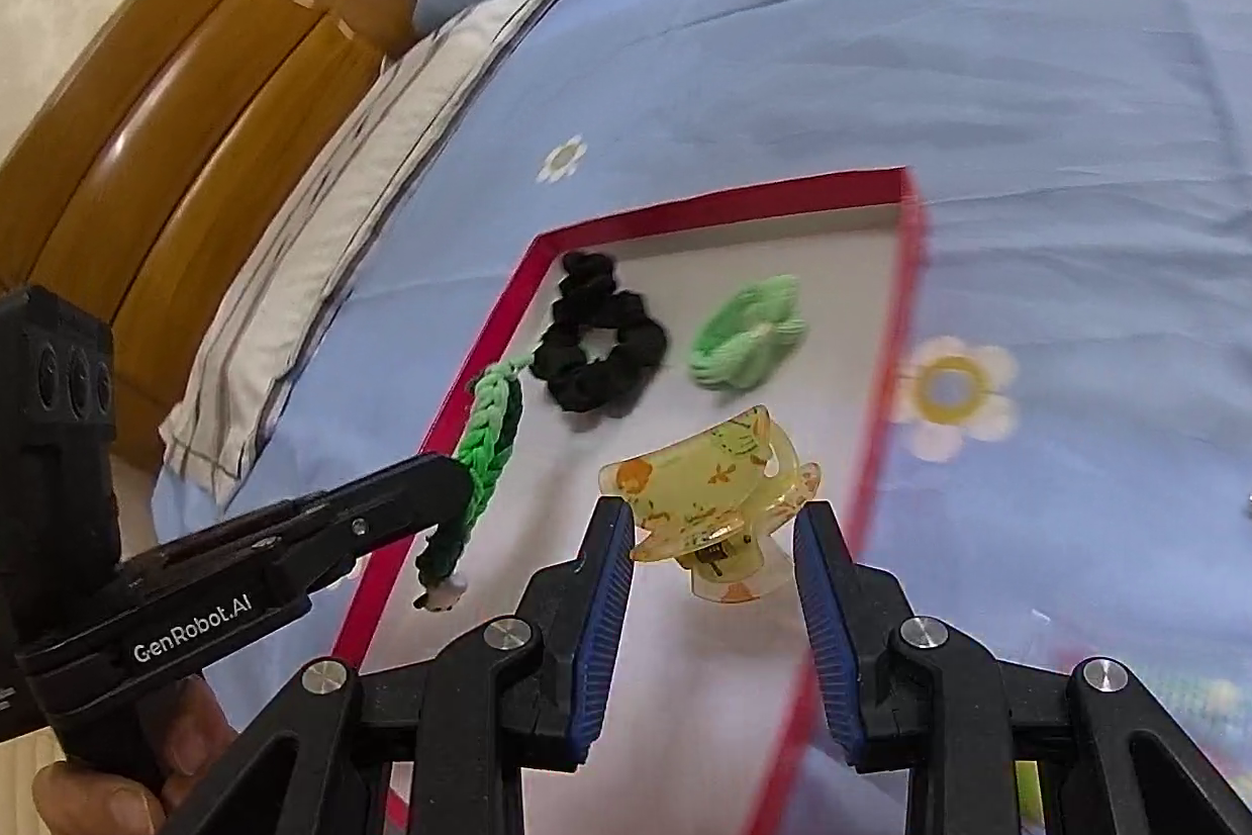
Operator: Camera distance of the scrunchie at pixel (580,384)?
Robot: 0.258 m
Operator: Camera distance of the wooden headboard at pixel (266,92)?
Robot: 0.766 m
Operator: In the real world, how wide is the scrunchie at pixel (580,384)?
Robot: 0.060 m
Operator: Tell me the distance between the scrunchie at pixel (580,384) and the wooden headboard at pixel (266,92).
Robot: 0.957 m
